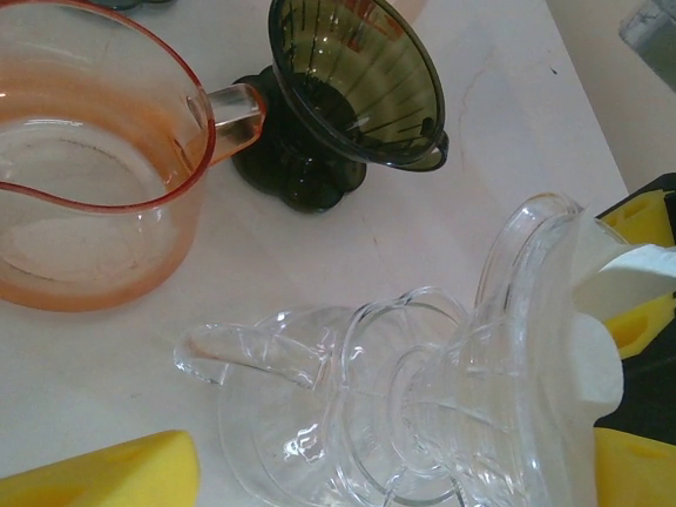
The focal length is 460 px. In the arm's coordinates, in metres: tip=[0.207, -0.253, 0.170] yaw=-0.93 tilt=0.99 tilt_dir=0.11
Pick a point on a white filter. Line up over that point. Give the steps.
White filter: pixel (592, 352)
Spot straight below the gripper: (175, 453)
Gap right in the image ≈ 0.028 m
Gap up in the image ≈ 0.018 m
Image right, in the arm's axes = (cos(yaw), sin(yaw)) = (cos(-0.93), sin(-0.93)) = (0.598, -0.802)
Image up, in the arm's axes = (-sin(yaw), cos(yaw)) = (0.802, 0.598)
Move = gap right × image right + gap up × image up = 0.028 × (0.598, -0.802) + 0.018 × (0.802, 0.598) = (0.031, -0.012) m
New position = tip + move = (0.207, -0.253) + (0.031, -0.012) = (0.238, -0.265) m
Distance to move = √(0.031² + (-0.012)²) = 0.033 m
Lined up before moving (within 0.02 m)? 0.033 ≥ 0.02, so no
